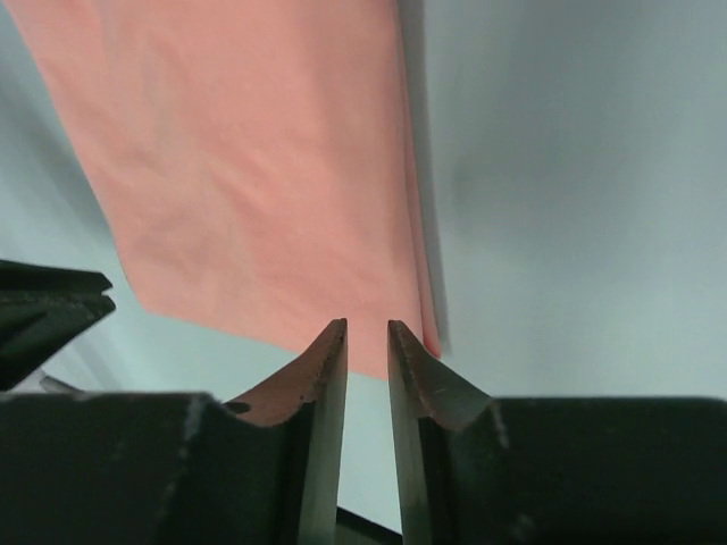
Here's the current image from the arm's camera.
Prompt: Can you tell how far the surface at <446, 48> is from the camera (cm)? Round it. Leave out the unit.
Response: 14

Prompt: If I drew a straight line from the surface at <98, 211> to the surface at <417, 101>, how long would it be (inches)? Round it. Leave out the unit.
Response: 11

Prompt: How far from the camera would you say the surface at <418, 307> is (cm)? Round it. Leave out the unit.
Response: 20

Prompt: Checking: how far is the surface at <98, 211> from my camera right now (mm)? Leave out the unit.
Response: 337

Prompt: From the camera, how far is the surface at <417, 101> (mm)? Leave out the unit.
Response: 156

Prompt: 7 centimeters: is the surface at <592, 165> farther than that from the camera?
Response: Yes

